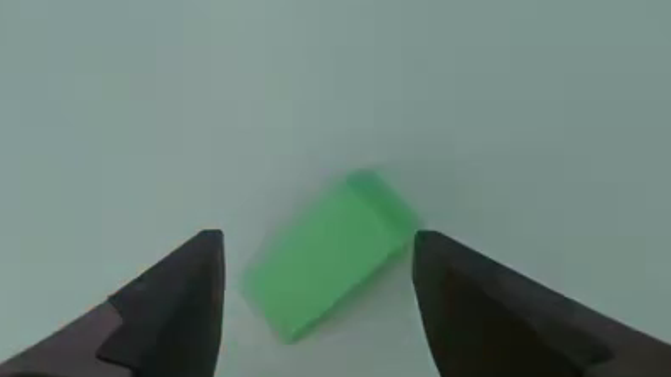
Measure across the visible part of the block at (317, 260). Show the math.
Physical size ~ 6.7 cm
Opposite edges: (257, 311), (397, 193)
Apparent size = sqrt((397 - 257)**2 + (311 - 193)**2) = 183 px
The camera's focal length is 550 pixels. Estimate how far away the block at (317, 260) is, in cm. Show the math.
Distance from the camera = focal length * physical size / apparent size = 550 * 6.7 / 183 = 20.1 cm
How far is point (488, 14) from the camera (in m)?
0.208
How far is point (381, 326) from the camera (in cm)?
19.5
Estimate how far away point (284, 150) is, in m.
0.214
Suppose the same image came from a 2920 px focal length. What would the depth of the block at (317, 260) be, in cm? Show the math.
Distance from the camera = focal length * physical size / apparent size = 2920 * 6.7 / 183 = 106.9 cm
